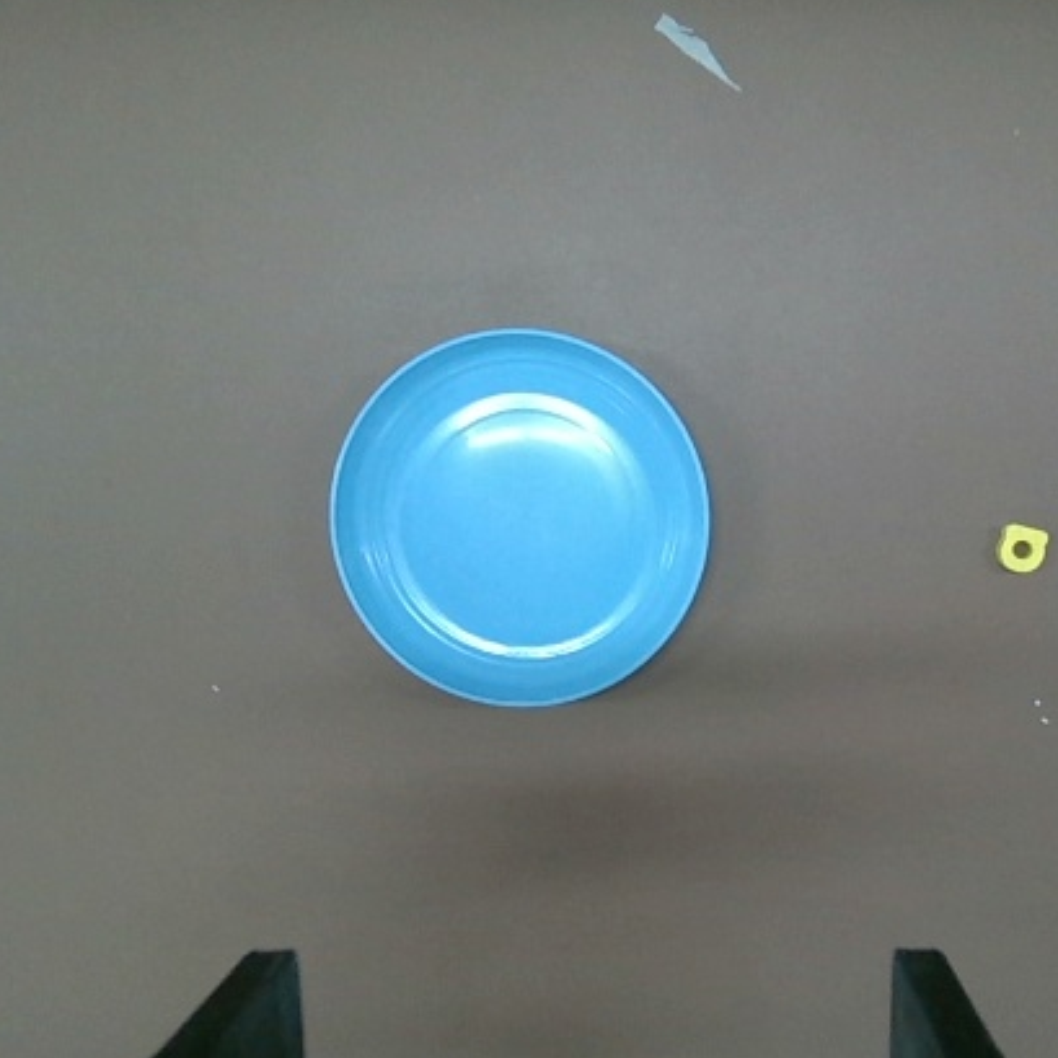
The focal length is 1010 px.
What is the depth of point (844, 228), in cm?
52.7
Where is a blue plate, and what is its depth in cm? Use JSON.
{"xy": [518, 485], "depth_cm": 53.6}
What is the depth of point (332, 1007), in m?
0.584
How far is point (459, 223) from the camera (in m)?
0.524
